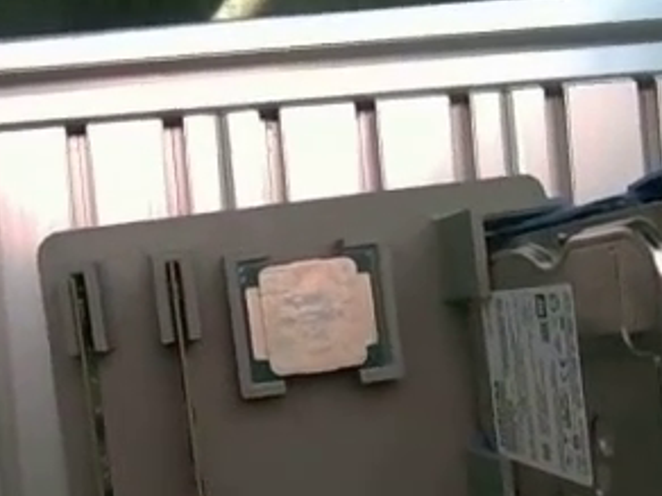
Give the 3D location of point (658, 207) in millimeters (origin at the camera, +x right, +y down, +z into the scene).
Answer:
(81, -9, 244)

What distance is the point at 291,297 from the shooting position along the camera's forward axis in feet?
1.14

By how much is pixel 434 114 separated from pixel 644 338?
6.64 inches

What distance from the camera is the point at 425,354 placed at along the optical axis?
0.37m

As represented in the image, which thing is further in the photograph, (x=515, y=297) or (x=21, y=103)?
(x=21, y=103)

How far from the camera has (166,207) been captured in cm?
36.5

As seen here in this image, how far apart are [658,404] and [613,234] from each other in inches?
1.83

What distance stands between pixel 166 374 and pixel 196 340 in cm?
1.8

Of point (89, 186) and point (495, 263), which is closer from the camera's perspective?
point (495, 263)

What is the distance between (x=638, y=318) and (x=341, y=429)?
0.14m

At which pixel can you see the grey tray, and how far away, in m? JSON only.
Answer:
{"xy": [359, 474], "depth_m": 0.361}

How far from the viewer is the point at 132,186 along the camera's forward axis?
0.36 metres

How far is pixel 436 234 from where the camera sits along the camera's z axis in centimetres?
37.8

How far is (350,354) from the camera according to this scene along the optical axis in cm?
35.2

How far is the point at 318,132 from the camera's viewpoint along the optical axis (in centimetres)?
38.0

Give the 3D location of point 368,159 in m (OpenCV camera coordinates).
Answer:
(0.014, -0.036, 0.384)

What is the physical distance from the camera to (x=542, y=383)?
0.31 meters

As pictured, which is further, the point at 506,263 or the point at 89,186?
the point at 89,186
